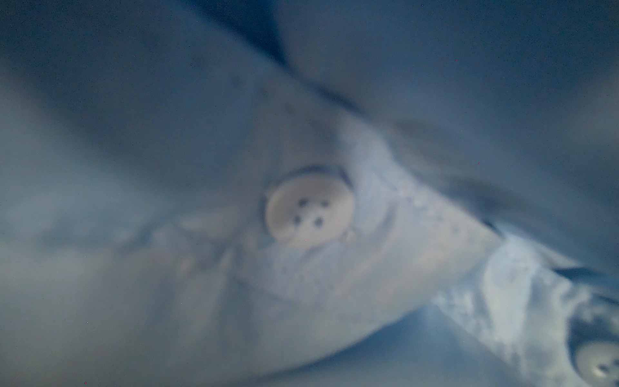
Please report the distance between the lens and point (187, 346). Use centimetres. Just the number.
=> 7
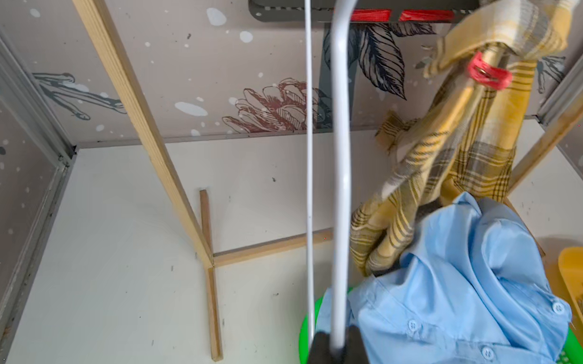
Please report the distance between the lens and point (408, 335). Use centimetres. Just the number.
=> 37
